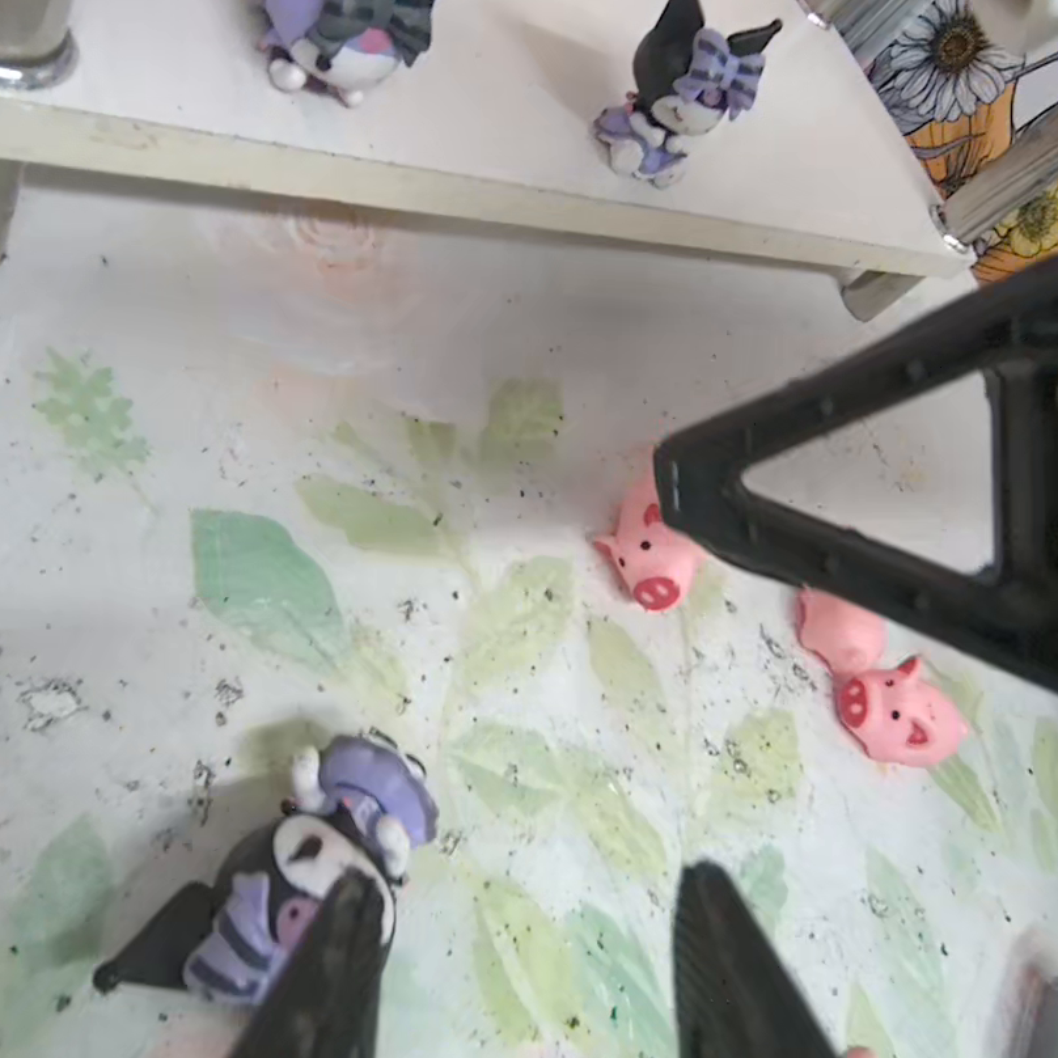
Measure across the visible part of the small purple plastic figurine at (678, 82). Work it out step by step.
Physical size ~ 3.8 cm
Edges: (635, 57), (736, 116)
Apparent size = sqrt((736 - 635)**2 + (116 - 57)**2) = 117 px
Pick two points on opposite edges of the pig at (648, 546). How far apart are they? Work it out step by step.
Physical size ~ 3.5 cm
Edges: (620, 505), (682, 596)
Apparent size = sqrt((682 - 620)**2 + (596 - 505)**2) = 110 px
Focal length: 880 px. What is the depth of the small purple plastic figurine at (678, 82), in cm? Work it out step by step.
Depth = focal length * physical size / apparent size = 880 * 3.8 / 117 = 28.6 cm
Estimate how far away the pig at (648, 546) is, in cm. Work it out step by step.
Depth = focal length * physical size / apparent size = 880 * 3.5 / 110 = 28.0 cm
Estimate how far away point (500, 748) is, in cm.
24.7
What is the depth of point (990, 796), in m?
0.371
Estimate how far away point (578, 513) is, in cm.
30.9
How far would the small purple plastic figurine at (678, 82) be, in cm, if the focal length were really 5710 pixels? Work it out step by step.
Depth = focal length * physical size / apparent size = 5710 * 3.8 / 117 = 185.5 cm
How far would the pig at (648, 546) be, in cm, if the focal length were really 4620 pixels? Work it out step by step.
Depth = focal length * physical size / apparent size = 4620 * 3.5 / 110 = 147.0 cm
